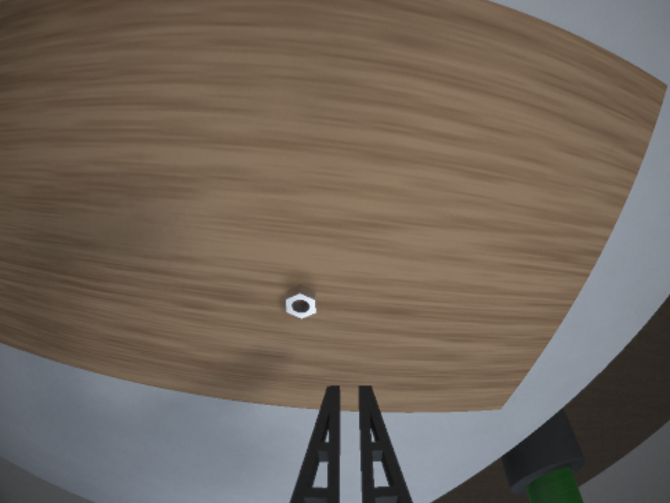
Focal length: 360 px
[request] Tell me if the nut at (301,307) is beyond 13 inches from the camera. True or false?
[reply] False
[request] Which is nearer to the camera, would you say: pixel (147,228) or pixel (83,300)? Tell me briefly.
[reply] Pretty sure it's pixel (147,228).
[request] How far do you reckon the nut at (301,307) is from pixel (49,144)? Tell me briefly.
[reply] Straight line: 5.5 inches.
[request] Please compare pixel (488,290) and pixel (178,144) and say which is nearer to the camera. Tell me briefly.
[reply] Closer: pixel (178,144)
